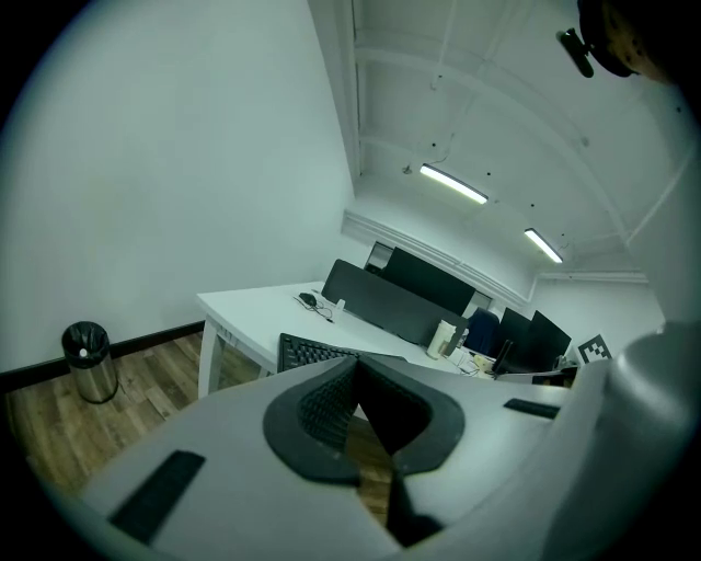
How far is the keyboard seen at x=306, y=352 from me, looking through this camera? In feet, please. 1.2ft.
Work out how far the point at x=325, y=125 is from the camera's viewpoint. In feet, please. 4.7ft.
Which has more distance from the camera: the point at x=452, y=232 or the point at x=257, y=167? The point at x=452, y=232.
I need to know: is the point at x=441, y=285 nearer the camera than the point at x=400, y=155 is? Yes.
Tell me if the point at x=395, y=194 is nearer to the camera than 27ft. Yes.
